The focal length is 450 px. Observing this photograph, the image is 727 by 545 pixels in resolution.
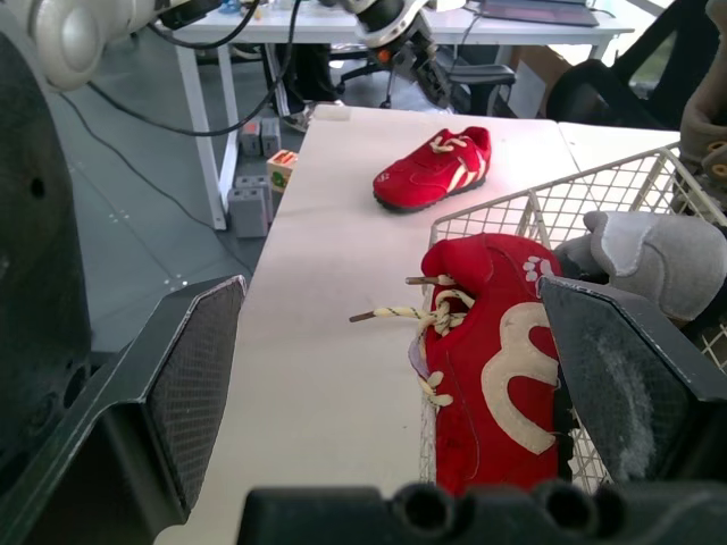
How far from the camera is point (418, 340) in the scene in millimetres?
218

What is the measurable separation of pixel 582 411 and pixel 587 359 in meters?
0.010

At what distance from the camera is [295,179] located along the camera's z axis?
0.553m

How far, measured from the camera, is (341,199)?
528 millimetres

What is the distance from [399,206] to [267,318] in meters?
0.197

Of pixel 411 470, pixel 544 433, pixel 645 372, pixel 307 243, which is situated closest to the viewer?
pixel 645 372

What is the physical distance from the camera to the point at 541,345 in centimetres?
18.2

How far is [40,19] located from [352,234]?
0.308m

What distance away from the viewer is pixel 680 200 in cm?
24.7

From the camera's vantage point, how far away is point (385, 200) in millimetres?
499

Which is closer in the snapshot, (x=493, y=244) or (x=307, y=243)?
(x=493, y=244)

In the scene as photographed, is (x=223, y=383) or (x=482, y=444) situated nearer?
(x=223, y=383)

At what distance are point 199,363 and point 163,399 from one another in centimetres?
1.2

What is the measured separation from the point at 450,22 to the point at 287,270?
0.970m

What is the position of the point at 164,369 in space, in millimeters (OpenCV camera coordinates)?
(-29, 13, 63)

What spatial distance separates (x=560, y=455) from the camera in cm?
18.7

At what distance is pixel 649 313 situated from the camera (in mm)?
73

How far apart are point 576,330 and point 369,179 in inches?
19.40

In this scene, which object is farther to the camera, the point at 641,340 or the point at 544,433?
the point at 544,433

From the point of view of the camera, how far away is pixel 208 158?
1.454 metres

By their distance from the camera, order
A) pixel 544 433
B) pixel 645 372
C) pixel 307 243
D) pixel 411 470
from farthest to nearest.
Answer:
pixel 307 243 → pixel 411 470 → pixel 544 433 → pixel 645 372

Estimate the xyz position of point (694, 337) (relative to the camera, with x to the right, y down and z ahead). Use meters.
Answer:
(0.154, 0.029, 0.203)

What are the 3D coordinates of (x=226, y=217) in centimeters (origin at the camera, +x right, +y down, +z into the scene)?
(-49.4, -21.0, 159.5)
